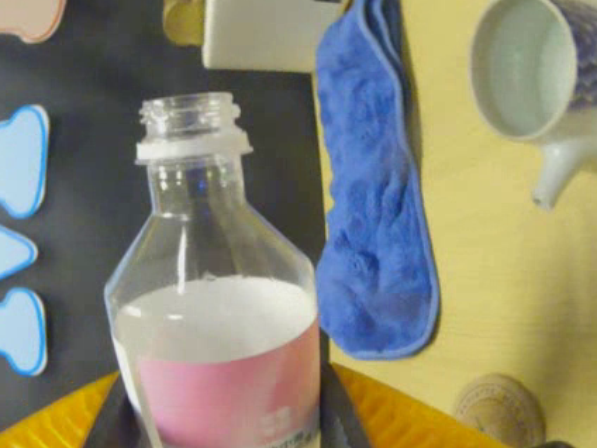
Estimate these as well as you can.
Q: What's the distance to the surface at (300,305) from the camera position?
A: 11.1 cm
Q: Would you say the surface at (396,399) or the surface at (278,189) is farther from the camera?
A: the surface at (278,189)
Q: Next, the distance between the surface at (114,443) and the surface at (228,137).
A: 9.5 cm
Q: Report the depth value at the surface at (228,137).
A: 10.5 cm
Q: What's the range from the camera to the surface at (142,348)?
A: 10.0 cm
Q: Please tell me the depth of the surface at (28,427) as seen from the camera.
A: 9.0 cm
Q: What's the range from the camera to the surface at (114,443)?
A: 9.8 cm
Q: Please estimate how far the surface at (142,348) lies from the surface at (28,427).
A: 4.1 cm
